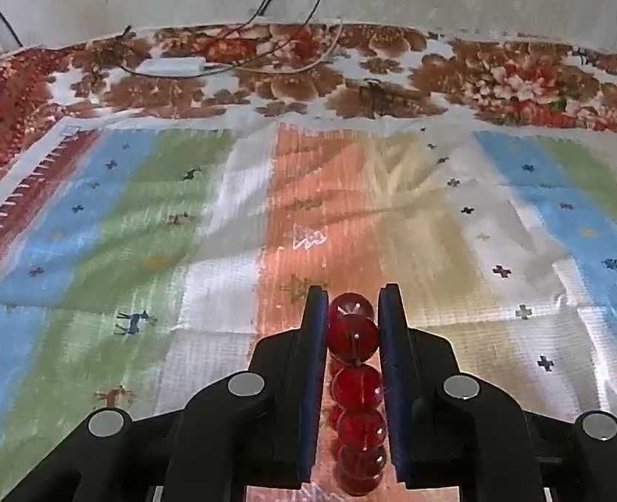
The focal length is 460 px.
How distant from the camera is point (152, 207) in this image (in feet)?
1.67

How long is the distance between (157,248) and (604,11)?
3.956ft

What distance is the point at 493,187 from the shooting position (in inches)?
21.57

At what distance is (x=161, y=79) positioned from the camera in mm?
826

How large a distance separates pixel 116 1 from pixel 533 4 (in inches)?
40.85

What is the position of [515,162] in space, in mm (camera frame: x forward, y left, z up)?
(615, -307, 127)

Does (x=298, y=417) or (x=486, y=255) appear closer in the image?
(x=298, y=417)

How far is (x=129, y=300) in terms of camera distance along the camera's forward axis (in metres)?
0.39

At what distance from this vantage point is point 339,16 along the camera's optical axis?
37.48 inches

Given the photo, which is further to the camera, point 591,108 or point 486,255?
point 591,108

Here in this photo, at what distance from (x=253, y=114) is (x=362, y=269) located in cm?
40.5

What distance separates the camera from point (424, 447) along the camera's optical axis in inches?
2.69

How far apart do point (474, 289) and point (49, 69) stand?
956 mm

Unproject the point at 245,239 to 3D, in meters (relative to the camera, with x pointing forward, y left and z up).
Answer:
(0.467, 0.065, 0.011)

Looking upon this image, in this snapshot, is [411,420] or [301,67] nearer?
[411,420]

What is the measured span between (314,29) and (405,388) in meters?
1.00

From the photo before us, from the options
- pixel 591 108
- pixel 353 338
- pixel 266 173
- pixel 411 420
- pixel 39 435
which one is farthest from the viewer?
pixel 591 108

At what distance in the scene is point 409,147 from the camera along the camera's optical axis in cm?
63.6

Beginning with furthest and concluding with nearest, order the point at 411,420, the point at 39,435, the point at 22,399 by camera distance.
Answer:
the point at 22,399, the point at 39,435, the point at 411,420

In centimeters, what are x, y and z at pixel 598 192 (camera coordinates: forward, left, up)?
(55.0, -41.2, 7.3)

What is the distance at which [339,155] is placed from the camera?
2.001 ft

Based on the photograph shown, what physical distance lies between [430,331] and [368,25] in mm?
814

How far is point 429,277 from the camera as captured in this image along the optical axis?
420 millimetres
